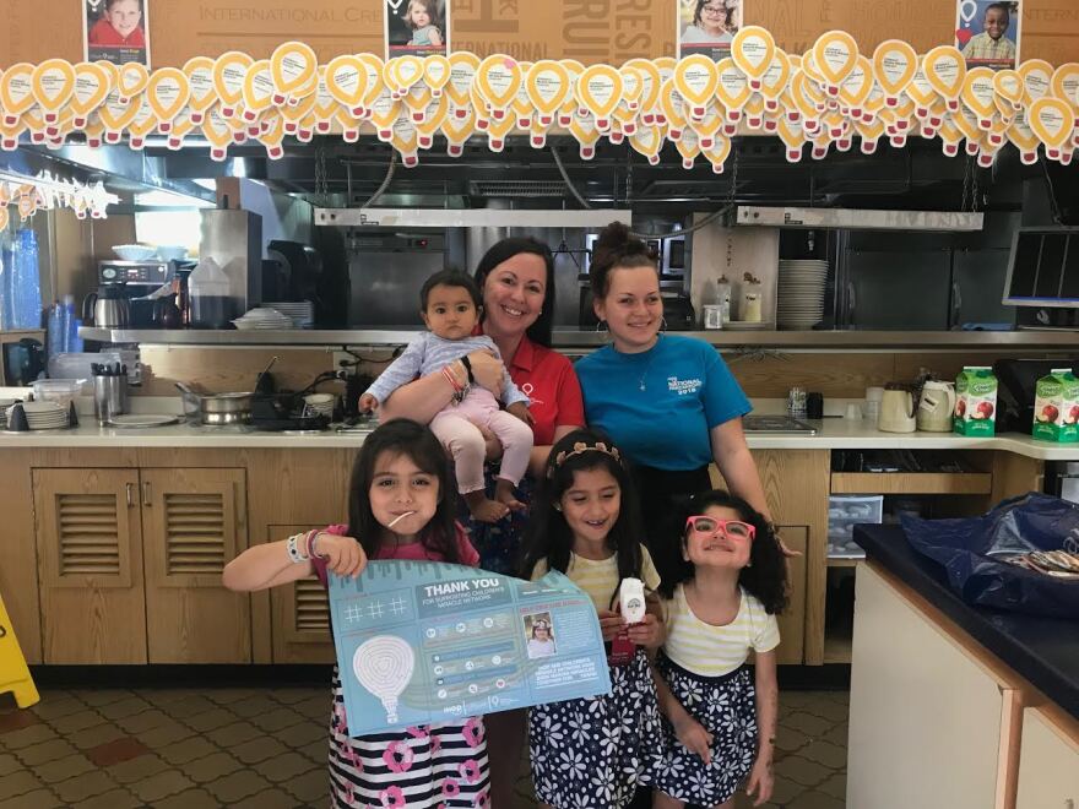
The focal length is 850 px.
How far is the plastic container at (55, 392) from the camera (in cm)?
347.9
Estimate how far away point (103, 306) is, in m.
3.822
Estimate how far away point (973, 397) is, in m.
3.248
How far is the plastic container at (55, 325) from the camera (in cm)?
487.1
